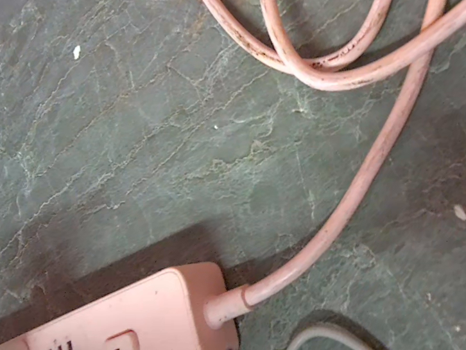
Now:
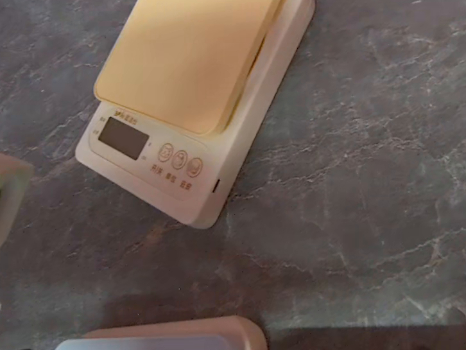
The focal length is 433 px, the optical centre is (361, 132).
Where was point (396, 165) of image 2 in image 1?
out of view
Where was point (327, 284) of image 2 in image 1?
out of view
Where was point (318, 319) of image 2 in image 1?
out of view
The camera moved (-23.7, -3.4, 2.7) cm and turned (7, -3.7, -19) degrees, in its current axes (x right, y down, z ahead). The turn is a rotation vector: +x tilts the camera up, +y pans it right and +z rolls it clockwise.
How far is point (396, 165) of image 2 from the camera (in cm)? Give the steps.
In image 1: out of view, so can't triangulate
Depth by eye ~ 25.6 cm
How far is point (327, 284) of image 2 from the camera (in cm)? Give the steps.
In image 1: out of view, so can't triangulate
Depth by eye ~ 24.7 cm
